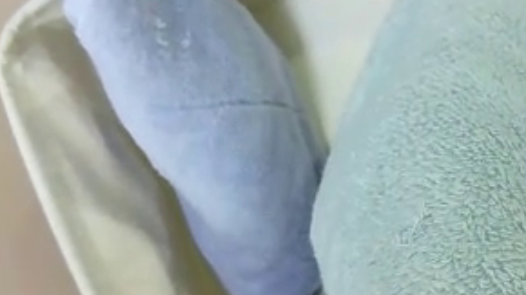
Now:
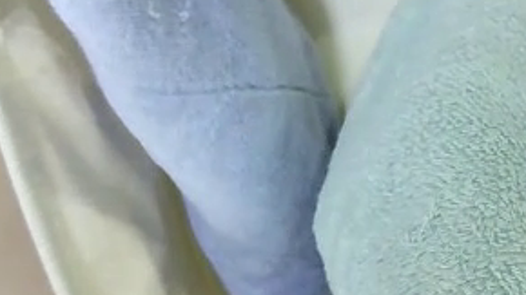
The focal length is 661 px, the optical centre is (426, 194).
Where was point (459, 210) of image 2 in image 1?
moved
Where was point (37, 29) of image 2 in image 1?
[50, 63]
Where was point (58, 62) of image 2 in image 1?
[71, 91]
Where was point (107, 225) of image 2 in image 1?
[121, 230]
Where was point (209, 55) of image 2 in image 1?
[207, 76]
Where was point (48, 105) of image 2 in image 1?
[64, 129]
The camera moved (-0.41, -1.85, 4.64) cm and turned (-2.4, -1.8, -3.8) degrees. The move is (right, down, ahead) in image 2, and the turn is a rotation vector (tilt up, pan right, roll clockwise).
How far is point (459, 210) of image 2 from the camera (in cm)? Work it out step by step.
Match in image 1: it moved, so can't triangulate
Depth: about 11.0 cm
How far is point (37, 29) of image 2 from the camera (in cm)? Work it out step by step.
Match in image 1: (50, 63)
Lens distortion: too large to triangulate
Depth: about 25.4 cm
